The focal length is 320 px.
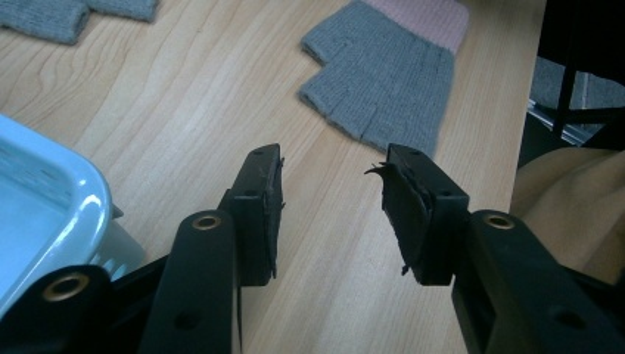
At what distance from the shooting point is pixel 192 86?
0.637 feet

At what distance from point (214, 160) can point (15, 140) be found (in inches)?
3.91

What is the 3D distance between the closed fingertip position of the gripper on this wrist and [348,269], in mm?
82

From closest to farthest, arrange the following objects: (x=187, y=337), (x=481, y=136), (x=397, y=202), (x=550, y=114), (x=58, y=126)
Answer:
(x=187, y=337) → (x=397, y=202) → (x=58, y=126) → (x=481, y=136) → (x=550, y=114)

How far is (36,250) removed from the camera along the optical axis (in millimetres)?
143

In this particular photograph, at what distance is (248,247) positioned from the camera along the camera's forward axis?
3.25 inches

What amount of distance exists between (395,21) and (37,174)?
0.793 ft

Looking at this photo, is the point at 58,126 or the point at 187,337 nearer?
the point at 187,337

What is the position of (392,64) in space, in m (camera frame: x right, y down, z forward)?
(0.056, -0.080, 0.225)

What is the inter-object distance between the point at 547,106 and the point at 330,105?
1265 mm

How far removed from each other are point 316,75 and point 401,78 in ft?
0.198

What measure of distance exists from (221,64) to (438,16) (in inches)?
7.19

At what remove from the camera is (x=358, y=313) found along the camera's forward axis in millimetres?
161

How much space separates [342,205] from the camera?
182 mm

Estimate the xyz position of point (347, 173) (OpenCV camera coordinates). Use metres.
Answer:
(0.020, -0.002, 0.191)

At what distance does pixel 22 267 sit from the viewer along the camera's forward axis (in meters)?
0.139

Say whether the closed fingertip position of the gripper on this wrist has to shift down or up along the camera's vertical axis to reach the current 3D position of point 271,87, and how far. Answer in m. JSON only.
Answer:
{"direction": "up", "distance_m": 0.053}

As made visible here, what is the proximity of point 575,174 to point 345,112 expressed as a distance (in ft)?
0.640

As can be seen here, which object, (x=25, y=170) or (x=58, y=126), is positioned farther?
(x=58, y=126)

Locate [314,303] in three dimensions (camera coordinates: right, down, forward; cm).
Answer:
(0.1, 6.2, 15.9)

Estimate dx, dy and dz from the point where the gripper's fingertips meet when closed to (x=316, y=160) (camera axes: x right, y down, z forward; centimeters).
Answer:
(-0.3, -0.6, 8.3)

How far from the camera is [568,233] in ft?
0.717

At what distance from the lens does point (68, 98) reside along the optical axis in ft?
0.576

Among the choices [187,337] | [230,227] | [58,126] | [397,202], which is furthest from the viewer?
[58,126]

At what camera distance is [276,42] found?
22.2 cm

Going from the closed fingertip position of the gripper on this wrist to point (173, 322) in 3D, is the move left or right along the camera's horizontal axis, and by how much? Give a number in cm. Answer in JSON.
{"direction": "left", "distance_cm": 2.7}

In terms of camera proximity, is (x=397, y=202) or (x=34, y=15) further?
(x=34, y=15)
